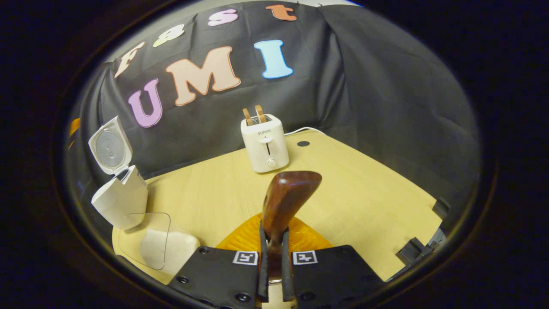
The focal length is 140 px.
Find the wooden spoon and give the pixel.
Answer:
(285, 199)

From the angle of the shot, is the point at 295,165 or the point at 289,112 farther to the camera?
the point at 289,112

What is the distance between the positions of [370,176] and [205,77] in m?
0.839

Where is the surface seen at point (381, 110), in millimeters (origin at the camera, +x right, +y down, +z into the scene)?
(590, -298, 549)

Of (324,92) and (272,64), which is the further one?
(324,92)

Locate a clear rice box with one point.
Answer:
[150,244]

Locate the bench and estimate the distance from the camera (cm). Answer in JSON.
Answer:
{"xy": [356, 193], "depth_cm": 28.9}

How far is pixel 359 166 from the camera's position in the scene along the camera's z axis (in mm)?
379

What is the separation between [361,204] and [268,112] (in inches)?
24.62

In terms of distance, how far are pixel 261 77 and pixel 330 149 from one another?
1.711 ft

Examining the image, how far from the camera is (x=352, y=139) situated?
0.832m

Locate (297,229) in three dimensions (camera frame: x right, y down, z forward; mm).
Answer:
(19, 69, 102)

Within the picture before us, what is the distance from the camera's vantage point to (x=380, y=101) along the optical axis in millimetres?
527

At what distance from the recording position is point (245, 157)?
560 mm

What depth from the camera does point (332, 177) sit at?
36.4 centimetres

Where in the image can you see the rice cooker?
(120, 201)

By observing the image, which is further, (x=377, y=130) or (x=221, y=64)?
(x=377, y=130)

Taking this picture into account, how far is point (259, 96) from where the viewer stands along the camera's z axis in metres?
0.641

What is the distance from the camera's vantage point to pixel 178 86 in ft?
1.584

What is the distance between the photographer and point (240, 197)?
351mm

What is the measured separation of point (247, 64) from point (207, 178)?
25.32 inches
